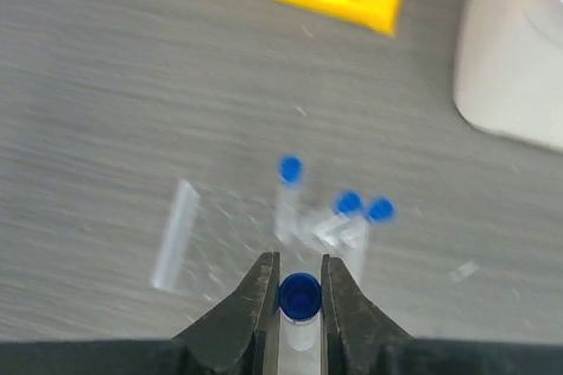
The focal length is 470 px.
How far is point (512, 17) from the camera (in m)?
0.266
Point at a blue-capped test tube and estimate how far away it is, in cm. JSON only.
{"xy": [291, 166], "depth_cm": 27.2}
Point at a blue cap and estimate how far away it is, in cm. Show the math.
Location: (301, 288)
Endpoints: (300, 273), (300, 321)
Apparent size = 321 - 273 = 48 px
Real size: about 1.4 cm
Distance from the camera = focal length * real size / apparent size = 470 * 1.4 / 48 = 13.7 cm
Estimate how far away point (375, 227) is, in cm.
35.3
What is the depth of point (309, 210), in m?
0.354
